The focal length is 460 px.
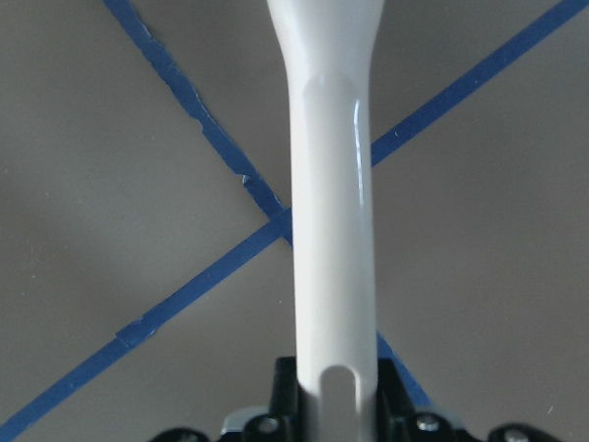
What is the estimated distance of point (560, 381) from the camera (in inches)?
10.31

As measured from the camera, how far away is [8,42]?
0.201 metres

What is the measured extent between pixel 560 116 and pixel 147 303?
23.2cm

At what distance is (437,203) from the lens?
235 mm

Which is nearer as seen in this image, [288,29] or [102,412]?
[288,29]

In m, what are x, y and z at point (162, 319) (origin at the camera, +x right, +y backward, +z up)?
(-0.067, -0.234, -0.050)

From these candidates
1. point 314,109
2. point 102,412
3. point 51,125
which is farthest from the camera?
point 102,412

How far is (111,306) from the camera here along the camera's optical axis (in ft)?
0.755

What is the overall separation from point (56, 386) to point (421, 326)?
19.3 cm

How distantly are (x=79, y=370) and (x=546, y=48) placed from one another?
0.286 m

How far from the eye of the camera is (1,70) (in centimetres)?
20.3

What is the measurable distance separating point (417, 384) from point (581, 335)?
0.099 meters

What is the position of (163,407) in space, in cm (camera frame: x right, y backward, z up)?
(-6.9, -24.3, -9.9)

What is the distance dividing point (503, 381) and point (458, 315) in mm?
51

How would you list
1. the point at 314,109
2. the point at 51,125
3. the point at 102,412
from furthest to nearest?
the point at 102,412 → the point at 51,125 → the point at 314,109

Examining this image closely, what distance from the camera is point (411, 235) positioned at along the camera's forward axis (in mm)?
237

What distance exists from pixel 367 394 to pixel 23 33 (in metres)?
0.204

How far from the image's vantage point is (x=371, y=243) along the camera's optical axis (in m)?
0.136

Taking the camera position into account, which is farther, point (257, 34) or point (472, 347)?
point (472, 347)

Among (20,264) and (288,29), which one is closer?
(288,29)

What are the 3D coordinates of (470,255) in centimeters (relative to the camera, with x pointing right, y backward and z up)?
(9.4, -24.2, -1.9)

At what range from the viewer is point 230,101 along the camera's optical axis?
21.6 cm

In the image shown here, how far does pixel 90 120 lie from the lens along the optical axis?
21.1 centimetres
